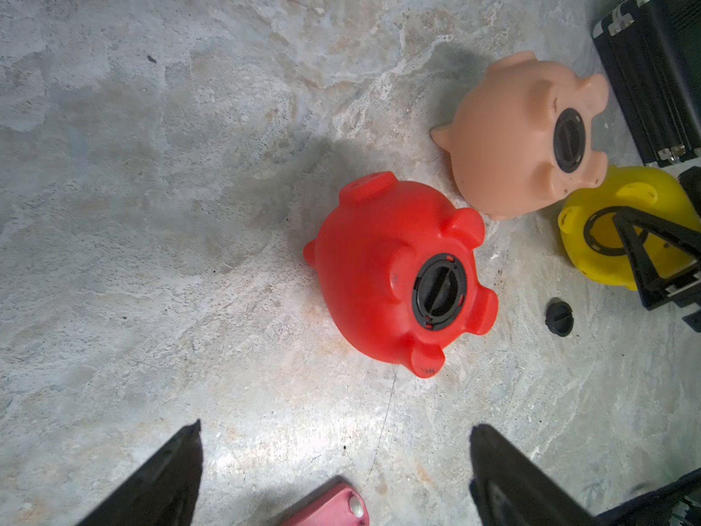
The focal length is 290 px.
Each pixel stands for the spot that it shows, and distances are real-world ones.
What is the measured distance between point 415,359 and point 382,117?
21.2 cm

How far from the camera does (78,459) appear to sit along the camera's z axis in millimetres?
173

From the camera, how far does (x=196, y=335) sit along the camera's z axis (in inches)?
8.03

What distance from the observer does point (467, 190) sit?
274 mm

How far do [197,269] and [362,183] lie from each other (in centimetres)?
13.1

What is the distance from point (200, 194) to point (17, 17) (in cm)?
14.7

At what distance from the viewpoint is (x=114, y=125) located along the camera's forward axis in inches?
7.68

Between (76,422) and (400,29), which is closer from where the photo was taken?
(76,422)

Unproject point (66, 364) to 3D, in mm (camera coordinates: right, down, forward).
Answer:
(-179, 60, 174)

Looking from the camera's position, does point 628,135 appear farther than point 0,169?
Yes

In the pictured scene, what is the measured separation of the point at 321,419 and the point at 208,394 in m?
0.090

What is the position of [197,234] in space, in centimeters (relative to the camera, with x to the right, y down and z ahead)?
(-11.2, -1.9, 21.0)

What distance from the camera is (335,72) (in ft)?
0.867

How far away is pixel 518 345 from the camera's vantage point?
1.073ft

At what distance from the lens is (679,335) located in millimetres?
458

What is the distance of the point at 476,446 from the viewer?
92 millimetres

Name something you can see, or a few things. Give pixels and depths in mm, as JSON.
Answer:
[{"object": "loose black plug", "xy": [557, 318], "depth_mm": 347}]

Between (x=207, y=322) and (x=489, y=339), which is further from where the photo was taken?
(x=489, y=339)
